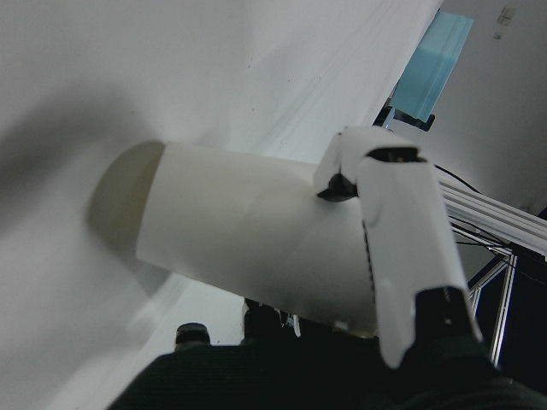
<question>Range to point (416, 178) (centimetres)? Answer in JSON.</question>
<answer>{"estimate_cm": 9.4}</answer>
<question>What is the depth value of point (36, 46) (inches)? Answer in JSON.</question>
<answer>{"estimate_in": 4.2}</answer>
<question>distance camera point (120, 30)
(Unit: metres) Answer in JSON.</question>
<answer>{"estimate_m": 0.131}</answer>
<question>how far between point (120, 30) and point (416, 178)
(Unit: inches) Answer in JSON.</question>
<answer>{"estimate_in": 4.2}</answer>
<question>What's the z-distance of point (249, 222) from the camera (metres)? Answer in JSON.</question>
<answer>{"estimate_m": 0.169}</answer>
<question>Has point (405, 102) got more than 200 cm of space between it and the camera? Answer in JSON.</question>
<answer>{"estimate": false}</answer>
